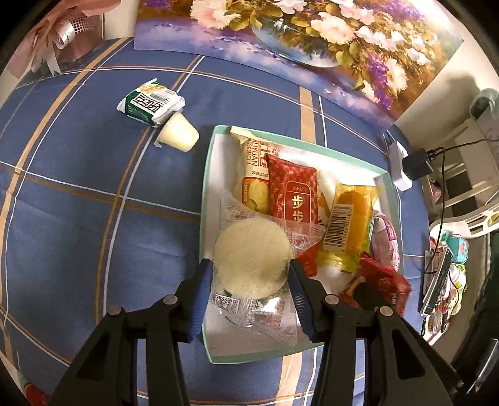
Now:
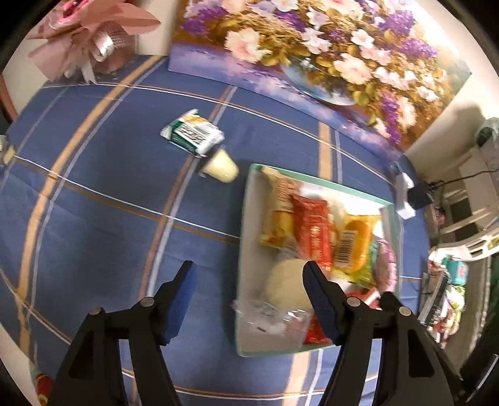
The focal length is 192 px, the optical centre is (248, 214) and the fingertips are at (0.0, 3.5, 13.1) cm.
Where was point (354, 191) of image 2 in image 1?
[344, 156]
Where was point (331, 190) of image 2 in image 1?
[316, 155]
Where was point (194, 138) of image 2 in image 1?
[149, 106]
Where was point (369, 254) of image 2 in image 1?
[367, 233]
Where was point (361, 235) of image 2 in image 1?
[358, 211]
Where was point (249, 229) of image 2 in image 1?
[213, 203]
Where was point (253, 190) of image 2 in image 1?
[217, 156]
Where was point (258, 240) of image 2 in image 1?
[224, 215]
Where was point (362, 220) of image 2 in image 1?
[358, 192]
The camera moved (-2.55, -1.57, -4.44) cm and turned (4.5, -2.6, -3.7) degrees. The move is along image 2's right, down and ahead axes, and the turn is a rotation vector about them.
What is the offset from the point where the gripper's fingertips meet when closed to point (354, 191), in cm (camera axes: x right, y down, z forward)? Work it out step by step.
Same point in image 1: (344, 156)
Lens distortion: too large to triangulate
Depth ≈ 27.9 cm
Right of the camera ≈ 17.4 cm
Down from the camera ≈ -3.8 cm
From the fingertips = (right, down, depth) - fingertips = (17.4, -3.8, 27.9) - (0.0, 3.5, 13.1) = (17.4, -7.3, 14.8) cm
Would the fingertips close on that exact spot? no
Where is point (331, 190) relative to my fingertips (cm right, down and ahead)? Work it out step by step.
Same point in image 1: (316, 155)
Lens distortion: too large to triangulate
Depth ≈ 28.2 cm
Right of the camera ≈ 13.1 cm
Down from the camera ≈ -3.7 cm
From the fingertips = (right, down, depth) - fingertips = (13.1, -3.7, 28.2) - (0.0, 3.5, 13.1) = (13.1, -7.2, 15.1) cm
Would the fingertips close on that exact spot? no
